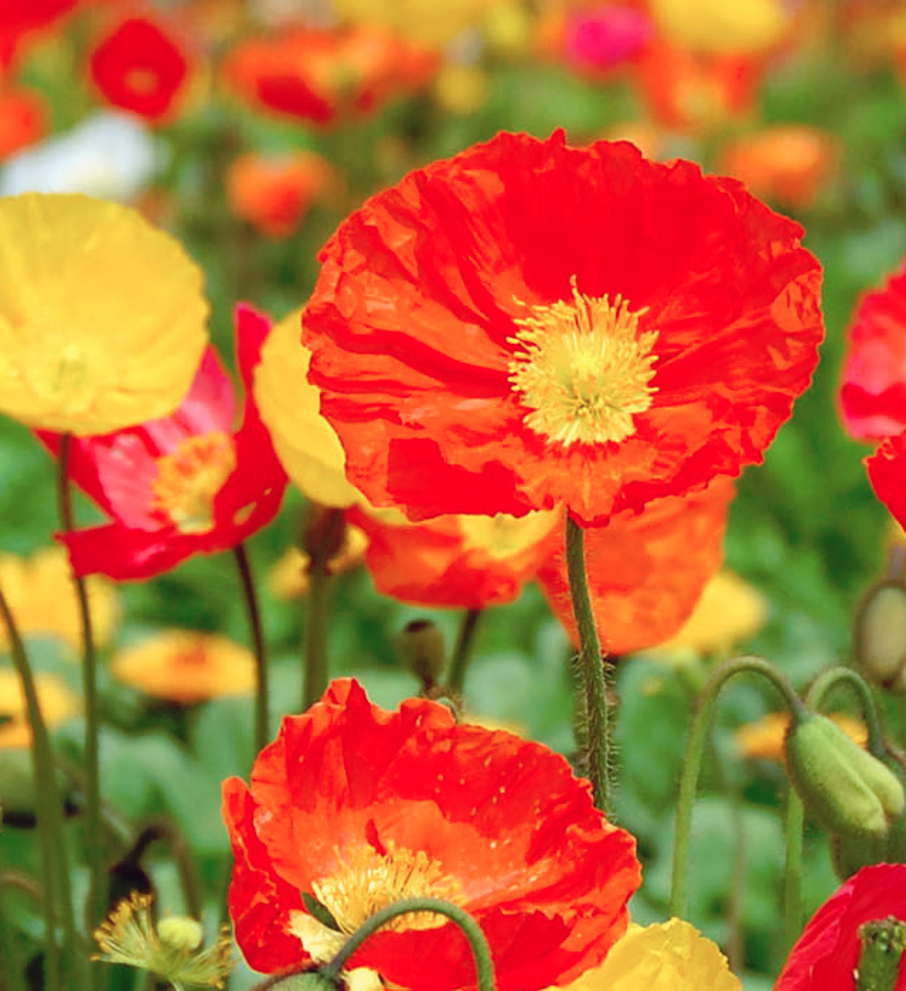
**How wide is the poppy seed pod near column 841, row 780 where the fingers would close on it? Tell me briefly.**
1.3 cm

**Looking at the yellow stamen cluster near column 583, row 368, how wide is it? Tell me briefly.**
2.6 cm or so.

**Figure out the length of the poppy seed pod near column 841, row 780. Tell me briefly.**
Estimated 2.2 cm.

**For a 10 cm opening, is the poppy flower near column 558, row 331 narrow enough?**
yes

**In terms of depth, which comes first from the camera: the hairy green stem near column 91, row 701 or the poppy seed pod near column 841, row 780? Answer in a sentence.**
I'd say the poppy seed pod.

